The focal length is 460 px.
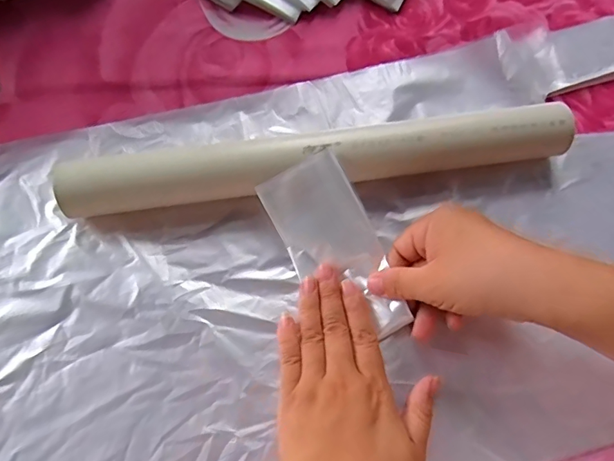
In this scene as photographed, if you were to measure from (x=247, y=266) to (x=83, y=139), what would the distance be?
16.1 centimetres

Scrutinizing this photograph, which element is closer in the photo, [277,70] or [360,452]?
[360,452]

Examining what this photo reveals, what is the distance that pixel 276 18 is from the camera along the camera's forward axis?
0.39 m

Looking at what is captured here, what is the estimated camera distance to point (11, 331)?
1.001ft

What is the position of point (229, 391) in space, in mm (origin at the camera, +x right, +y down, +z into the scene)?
(-50, 104, 294)

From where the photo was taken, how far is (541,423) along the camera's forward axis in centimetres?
29.1

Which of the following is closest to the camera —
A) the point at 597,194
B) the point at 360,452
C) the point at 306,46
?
the point at 360,452

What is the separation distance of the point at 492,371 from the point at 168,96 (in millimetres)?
313

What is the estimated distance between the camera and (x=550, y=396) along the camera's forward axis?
29.6cm

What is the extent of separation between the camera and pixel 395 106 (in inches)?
14.18

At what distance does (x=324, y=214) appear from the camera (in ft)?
1.02

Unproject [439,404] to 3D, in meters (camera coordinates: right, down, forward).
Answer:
(0.085, 0.111, 0.291)

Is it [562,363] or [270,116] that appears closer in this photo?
[562,363]

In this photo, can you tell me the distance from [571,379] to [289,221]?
21.3cm

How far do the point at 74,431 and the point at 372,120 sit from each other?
29.8 centimetres

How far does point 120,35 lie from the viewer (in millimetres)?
383

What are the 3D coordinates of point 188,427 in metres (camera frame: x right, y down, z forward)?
(-0.075, 0.124, 0.287)

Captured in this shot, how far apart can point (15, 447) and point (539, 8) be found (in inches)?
20.17

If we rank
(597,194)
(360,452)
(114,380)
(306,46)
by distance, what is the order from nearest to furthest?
(360,452) → (114,380) → (597,194) → (306,46)

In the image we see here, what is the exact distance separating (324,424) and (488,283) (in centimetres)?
11.9

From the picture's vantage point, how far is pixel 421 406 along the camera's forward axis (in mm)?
275

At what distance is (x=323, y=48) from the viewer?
1.243 ft
